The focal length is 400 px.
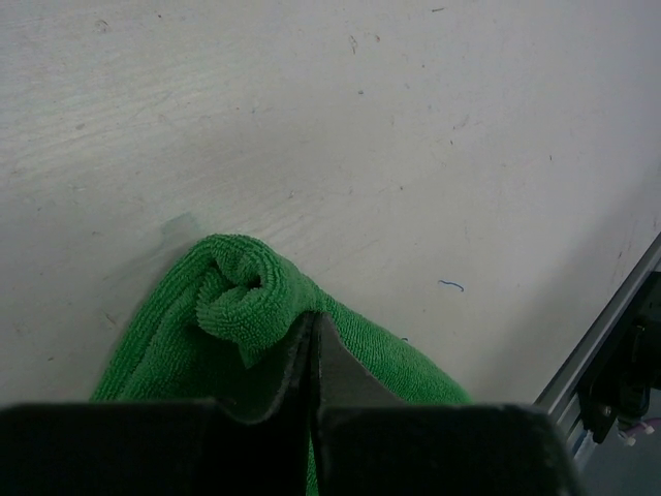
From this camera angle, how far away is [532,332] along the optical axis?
0.289 m

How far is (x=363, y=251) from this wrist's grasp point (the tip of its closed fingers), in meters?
0.049

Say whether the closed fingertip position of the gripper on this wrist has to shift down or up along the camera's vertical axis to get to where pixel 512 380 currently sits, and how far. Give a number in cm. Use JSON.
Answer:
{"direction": "down", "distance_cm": 6.6}

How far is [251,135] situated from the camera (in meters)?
0.148

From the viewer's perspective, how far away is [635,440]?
42.5 cm

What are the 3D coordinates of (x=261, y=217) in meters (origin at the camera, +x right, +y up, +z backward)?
(-0.029, 0.013, -0.154)

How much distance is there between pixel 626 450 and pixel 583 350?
7.02 inches

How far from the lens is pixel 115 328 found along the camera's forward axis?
0.126 metres

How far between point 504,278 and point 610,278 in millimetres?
185

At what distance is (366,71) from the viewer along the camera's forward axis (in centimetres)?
17.8

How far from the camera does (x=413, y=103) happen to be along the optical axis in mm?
197

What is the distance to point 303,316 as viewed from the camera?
136 millimetres

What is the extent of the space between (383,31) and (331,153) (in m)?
0.065

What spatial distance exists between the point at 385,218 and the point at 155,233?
0.103 meters

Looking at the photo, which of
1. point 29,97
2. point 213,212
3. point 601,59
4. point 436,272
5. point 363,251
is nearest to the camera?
point 29,97

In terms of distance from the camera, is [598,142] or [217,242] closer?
[217,242]

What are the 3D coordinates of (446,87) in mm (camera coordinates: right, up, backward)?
(58, 86, -211)

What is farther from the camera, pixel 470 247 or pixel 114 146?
pixel 470 247

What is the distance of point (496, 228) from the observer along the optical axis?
250 mm

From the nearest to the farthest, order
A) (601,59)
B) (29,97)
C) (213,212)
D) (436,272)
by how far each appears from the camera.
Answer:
1. (29,97)
2. (213,212)
3. (436,272)
4. (601,59)

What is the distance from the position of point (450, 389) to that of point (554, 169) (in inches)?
7.47

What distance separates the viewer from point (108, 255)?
0.123 meters

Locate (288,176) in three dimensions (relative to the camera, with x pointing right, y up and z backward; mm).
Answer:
(-19, 30, -159)

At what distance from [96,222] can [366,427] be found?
0.118m

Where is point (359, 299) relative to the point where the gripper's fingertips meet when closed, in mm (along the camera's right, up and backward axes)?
(19, 2, -38)

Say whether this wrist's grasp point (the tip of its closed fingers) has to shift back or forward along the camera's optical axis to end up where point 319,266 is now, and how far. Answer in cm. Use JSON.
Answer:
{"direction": "forward", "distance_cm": 2.3}
